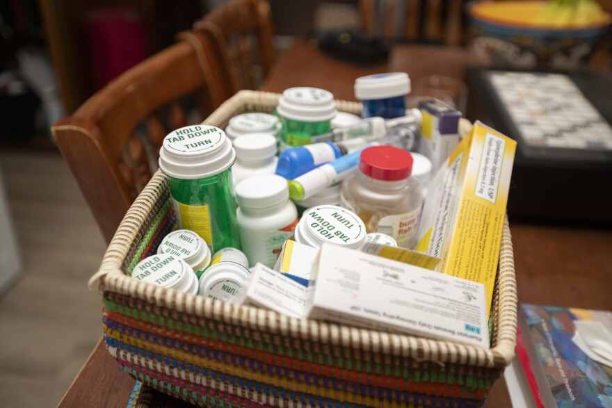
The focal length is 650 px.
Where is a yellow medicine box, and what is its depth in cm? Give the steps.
Position in the image: (469, 208)
Edges: (457, 276), (484, 124)
Size in the image = √((484 − 457)² + (276 − 124)²) = 154 px
Real size ≈ 10.6 cm
Depth = focal length × real size ÷ size in the image = 650 × 10.6 ÷ 154 = 44.7 cm
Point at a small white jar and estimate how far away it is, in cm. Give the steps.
Position in the image: (264, 217)
Edges: (264, 174), (265, 265)
Size in the image = √((265 − 264)² + (265 − 174)²) = 91 px
Real size ≈ 6.5 cm
Depth = focal length × real size ÷ size in the image = 650 × 6.5 ÷ 91 = 46.4 cm
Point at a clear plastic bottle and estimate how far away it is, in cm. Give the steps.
Position in the image: (385, 194)
Edges: (368, 147), (405, 247)
Size in the image = √((405 − 368)² + (247 − 147)²) = 107 px
Real size ≈ 7.9 cm
Depth = focal length × real size ÷ size in the image = 650 × 7.9 ÷ 107 = 48.0 cm
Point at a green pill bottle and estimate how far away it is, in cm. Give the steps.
Position in the image: (202, 183)
Edges: (187, 126), (219, 248)
Size in the image = √((219 − 187)² + (248 − 126)²) = 126 px
Real size ≈ 8.6 cm
Depth = focal length × real size ÷ size in the image = 650 × 8.6 ÷ 126 = 44.4 cm
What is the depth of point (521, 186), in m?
0.57
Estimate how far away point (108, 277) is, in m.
0.37
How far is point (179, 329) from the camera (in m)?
0.38
